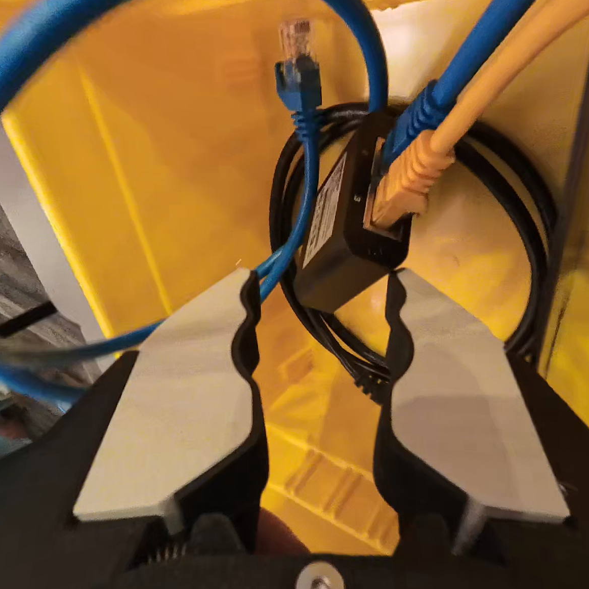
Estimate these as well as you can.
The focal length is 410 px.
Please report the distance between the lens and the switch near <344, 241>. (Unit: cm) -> 12.2 cm.
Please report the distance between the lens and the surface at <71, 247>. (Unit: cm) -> 14.3 cm.
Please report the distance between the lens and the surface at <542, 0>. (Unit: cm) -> 10.4 cm.
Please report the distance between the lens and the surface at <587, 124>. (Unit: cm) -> 11.1 cm.
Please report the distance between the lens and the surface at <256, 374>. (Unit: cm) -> 22.7 cm.
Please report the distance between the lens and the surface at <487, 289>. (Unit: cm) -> 16.4 cm.
